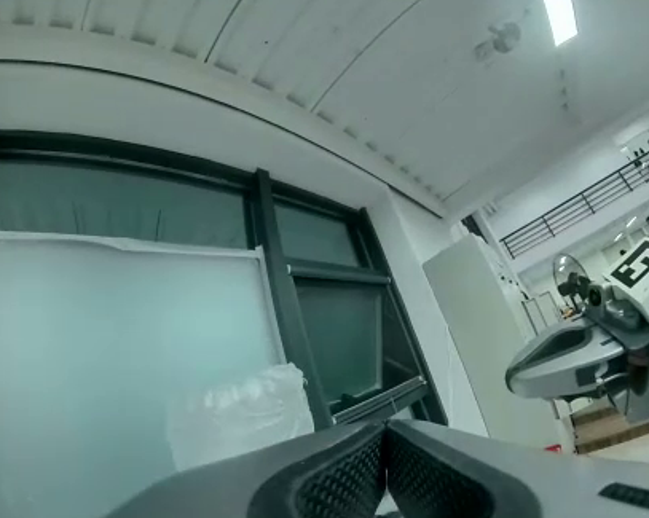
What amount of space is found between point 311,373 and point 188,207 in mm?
1073

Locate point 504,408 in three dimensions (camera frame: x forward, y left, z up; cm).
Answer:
(95.4, -101.7, -84.2)

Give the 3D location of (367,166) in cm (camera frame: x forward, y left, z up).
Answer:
(185.7, -31.5, 73.1)

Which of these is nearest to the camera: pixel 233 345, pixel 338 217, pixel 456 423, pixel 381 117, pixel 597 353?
pixel 597 353

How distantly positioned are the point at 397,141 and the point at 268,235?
1.381m

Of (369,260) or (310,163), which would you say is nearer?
(310,163)

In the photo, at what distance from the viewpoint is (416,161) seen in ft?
6.968

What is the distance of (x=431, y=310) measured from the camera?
4.828 ft

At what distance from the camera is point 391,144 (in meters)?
1.921

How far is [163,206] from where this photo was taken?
1.194m

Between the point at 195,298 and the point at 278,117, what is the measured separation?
1.094 meters

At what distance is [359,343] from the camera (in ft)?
5.026

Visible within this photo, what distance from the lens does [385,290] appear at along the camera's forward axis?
171.9 cm

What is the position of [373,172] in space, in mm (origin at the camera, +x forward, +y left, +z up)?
(1903, -375, 700)

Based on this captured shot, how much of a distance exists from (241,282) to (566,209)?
761.9 cm

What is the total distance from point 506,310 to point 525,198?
663.9 centimetres

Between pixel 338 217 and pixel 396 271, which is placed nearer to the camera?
pixel 396 271

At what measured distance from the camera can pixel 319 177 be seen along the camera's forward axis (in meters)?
1.732

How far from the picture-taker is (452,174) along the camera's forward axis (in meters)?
2.306

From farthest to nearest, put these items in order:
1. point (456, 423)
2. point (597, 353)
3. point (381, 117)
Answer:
point (381, 117) → point (456, 423) → point (597, 353)

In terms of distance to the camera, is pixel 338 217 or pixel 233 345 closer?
pixel 233 345

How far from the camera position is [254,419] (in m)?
0.328

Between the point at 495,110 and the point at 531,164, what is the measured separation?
2.638 ft
